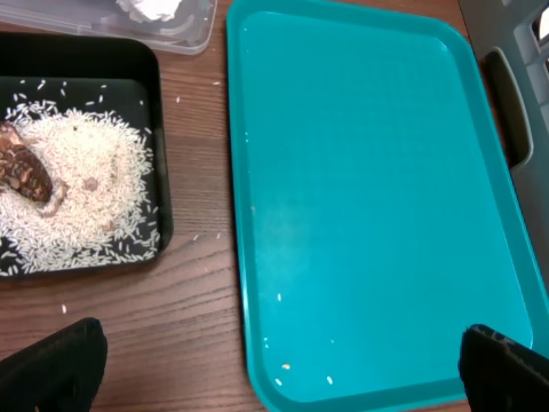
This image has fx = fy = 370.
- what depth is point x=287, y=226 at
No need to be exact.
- 33 centimeters.
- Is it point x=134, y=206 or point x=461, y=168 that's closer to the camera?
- Point x=134, y=206.
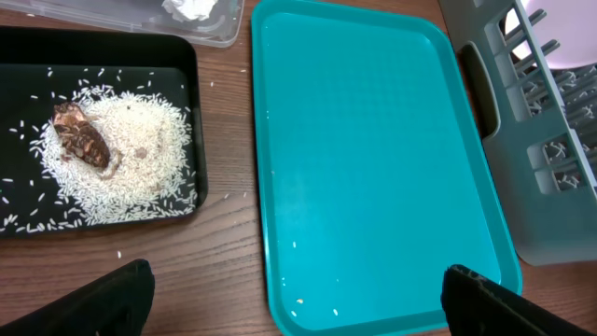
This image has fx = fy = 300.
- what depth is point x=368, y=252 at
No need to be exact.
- 33 centimeters.
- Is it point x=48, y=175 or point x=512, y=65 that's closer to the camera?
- Point x=48, y=175.
